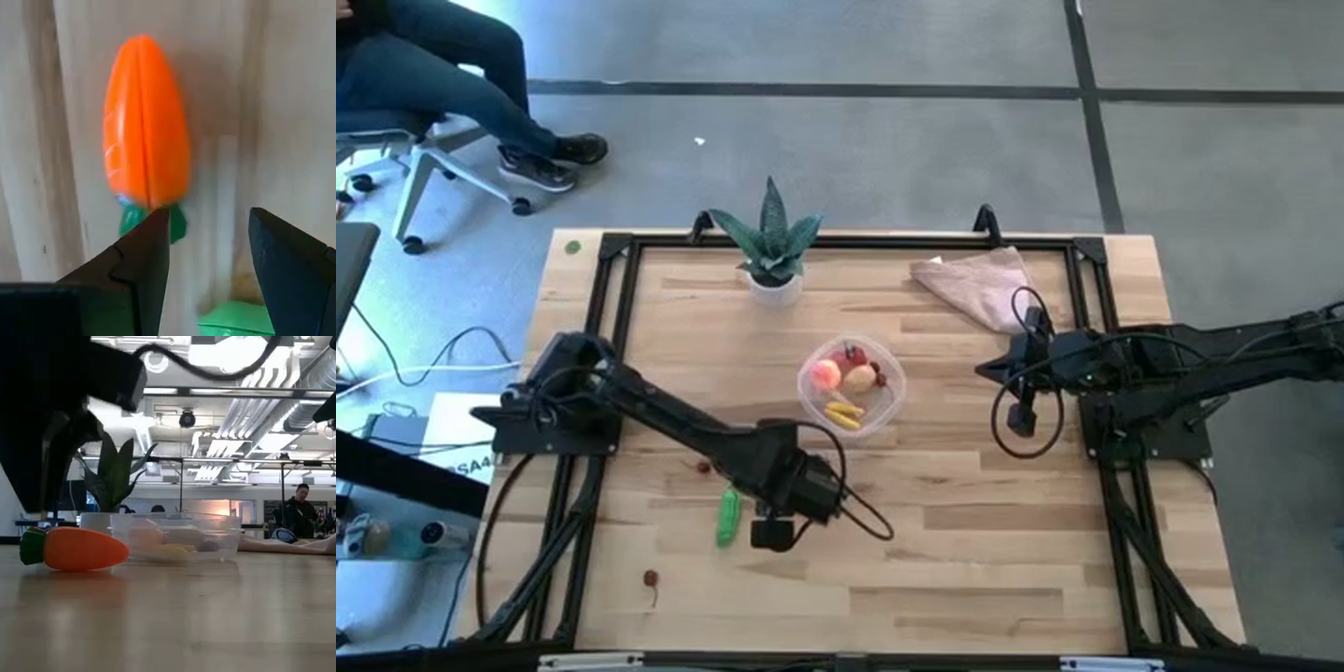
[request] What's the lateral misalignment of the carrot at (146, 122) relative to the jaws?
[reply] 26 millimeters to the left
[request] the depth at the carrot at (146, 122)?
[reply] Roughly 114 millimeters
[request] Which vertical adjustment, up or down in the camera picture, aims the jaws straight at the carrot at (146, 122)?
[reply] Up
